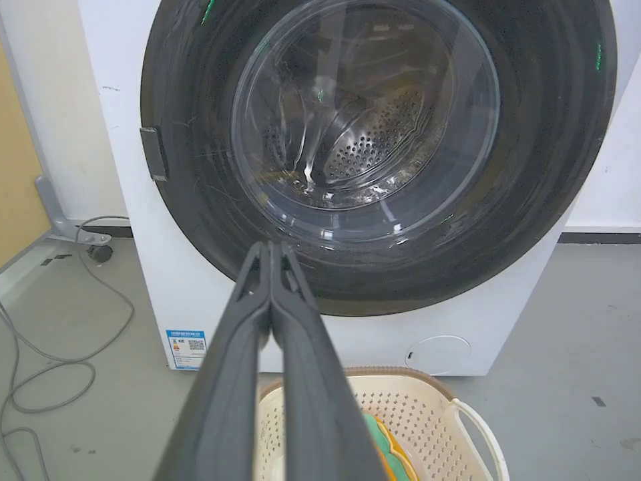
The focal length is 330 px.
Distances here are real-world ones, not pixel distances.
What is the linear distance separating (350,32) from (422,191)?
0.22 metres

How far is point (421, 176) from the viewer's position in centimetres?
46.4

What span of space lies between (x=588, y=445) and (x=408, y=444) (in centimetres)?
32.4

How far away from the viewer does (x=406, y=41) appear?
1.202 feet

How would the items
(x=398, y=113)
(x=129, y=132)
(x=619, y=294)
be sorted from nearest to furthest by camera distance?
1. (x=129, y=132)
2. (x=398, y=113)
3. (x=619, y=294)

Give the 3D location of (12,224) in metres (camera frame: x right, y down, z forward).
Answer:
(-0.846, -0.043, 0.769)

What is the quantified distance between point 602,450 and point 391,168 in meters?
0.61

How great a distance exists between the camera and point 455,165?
0.44 metres

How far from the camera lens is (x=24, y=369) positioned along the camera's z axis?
609 mm

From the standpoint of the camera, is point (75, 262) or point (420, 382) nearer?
point (420, 382)

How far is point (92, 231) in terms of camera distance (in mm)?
986

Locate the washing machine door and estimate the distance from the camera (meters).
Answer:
(533, 168), 0.383 meters

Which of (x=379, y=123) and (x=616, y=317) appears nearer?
(x=379, y=123)

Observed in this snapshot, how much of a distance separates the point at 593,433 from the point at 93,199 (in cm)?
133.8

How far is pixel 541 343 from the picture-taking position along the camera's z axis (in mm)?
786

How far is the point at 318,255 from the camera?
459 mm

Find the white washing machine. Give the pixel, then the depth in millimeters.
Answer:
(152, 277), 484 millimeters

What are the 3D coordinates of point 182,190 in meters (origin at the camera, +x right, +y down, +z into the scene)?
(-0.171, -0.062, 0.382)

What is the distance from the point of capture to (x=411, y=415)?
534mm
